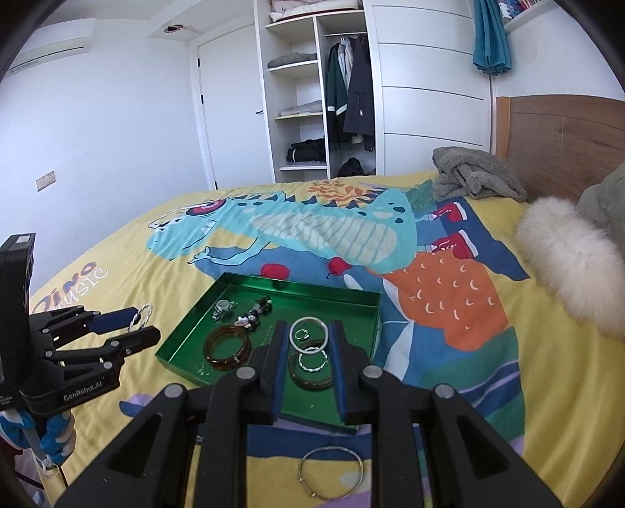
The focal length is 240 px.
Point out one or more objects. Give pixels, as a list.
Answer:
- plain white ring [309, 335]

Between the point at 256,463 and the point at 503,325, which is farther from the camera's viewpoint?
the point at 503,325

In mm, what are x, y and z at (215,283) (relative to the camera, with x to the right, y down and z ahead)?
(-178, 39, 428)

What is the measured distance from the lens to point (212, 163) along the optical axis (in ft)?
7.641

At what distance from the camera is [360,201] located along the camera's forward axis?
797 millimetres

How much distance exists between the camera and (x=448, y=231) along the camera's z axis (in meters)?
0.497

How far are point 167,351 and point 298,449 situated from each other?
0.806 ft

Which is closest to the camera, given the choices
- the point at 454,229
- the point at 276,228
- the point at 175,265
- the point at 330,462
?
the point at 330,462

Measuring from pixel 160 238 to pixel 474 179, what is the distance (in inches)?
39.20

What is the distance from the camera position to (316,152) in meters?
1.548

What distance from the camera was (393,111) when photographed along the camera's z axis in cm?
112.6

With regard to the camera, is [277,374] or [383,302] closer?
[277,374]

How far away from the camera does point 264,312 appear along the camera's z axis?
399mm

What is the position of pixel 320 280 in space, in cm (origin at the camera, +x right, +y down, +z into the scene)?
(2.0, 3.2, 44.8)

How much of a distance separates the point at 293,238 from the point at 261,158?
1858 millimetres

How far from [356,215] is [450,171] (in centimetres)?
33.0

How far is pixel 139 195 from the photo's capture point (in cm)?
169.3

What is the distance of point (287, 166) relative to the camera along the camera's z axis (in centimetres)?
165.1
